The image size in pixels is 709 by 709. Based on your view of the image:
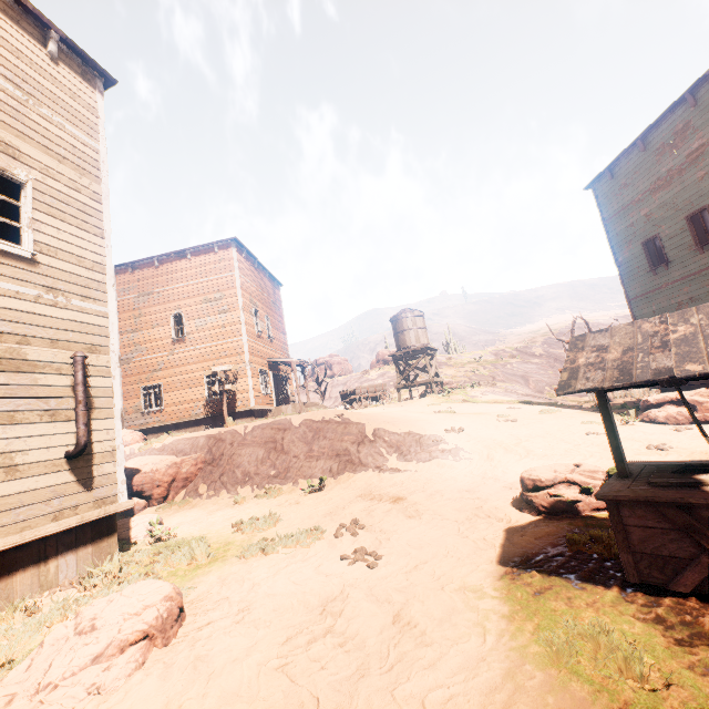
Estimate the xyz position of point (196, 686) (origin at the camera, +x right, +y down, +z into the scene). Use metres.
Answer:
(-1.26, 2.65, 2.84)

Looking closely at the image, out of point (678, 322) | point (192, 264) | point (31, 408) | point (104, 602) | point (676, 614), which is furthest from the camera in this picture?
point (192, 264)

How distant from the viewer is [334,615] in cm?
359

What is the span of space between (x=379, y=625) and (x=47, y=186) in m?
9.32

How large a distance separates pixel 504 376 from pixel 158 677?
1420 inches

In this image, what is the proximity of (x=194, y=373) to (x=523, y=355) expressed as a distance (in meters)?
36.9

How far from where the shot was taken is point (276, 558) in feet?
17.8

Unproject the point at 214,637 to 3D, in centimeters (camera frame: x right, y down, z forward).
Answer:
(-140, 284, 355)

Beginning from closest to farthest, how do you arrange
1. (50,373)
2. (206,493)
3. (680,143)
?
(50,373)
(206,493)
(680,143)

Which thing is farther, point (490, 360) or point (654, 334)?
point (490, 360)

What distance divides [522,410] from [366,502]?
11744 mm

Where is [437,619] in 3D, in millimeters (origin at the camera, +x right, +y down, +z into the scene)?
(752, 2418, 3230)

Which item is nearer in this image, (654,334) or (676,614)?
(676,614)

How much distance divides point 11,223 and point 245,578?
7.23m

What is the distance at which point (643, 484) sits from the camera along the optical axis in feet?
11.0

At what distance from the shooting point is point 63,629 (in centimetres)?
373

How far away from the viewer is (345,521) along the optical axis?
679cm

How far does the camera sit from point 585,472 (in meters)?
5.48

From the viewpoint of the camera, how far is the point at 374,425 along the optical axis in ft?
41.4

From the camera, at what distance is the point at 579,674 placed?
91.9 inches

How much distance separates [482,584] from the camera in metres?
3.66

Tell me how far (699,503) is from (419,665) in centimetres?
252
